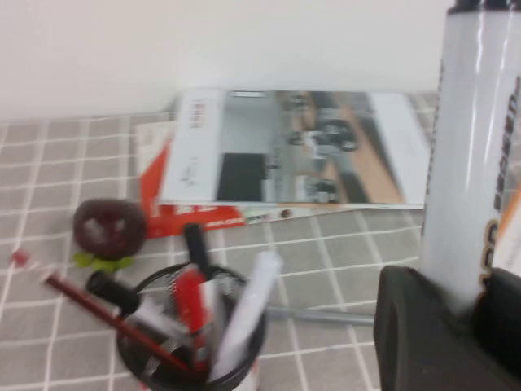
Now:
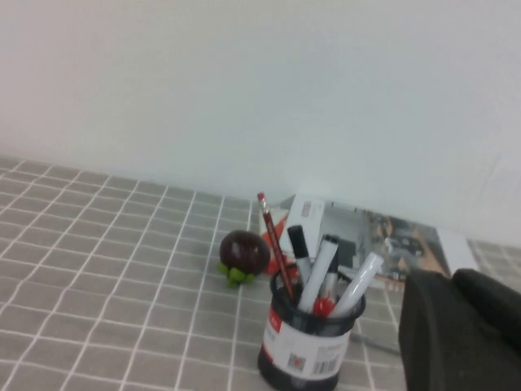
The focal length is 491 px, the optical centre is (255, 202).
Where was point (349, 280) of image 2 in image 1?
[239, 284]
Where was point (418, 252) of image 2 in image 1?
[349, 145]
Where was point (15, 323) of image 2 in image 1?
out of view
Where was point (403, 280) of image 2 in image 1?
[335, 201]
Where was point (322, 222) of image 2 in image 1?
[222, 131]
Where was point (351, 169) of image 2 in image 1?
[244, 43]
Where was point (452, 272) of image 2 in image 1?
[395, 164]
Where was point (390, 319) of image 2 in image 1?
[324, 264]
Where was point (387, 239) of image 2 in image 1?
[309, 134]
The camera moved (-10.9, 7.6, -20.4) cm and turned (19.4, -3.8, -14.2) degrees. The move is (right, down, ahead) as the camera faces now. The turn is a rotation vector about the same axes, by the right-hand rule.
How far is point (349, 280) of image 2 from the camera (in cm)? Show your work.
Same point in image 1: (239, 284)
Lens distortion: small
With the camera's turn undone = (239, 284) rotated by (-19.4, 3.8, 14.2) degrees = (227, 467)
Parallax in y = 467 - 280 = 187 px
Pixels from centre = 467 - 202 = 265 px
Depth = (focal length · move down - pixels from centre · move ahead) / parallax = (491 · 7.6 - 265 · (-20.4)) / 187 = (3731.6 - (-5406)) / 187 = 9137.6 / 187 = 48.9 cm
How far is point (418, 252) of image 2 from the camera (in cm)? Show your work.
Same point in image 1: (349, 145)
Lens distortion: small
With the camera's turn undone = (349, 145) rotated by (-19.4, 3.8, 14.2) degrees = (377, 343)
Parallax in y = 343 - 252 = 91 px
Pixels from centre = 343 - 202 = 141 px
Depth = (focal length · move down - pixels from centre · move ahead) / parallax = (491 · 7.6 - 141 · (-20.4)) / 91 = (3731.6 - (-2876.4)) / 91 = 6608 / 91 = 72.6 cm
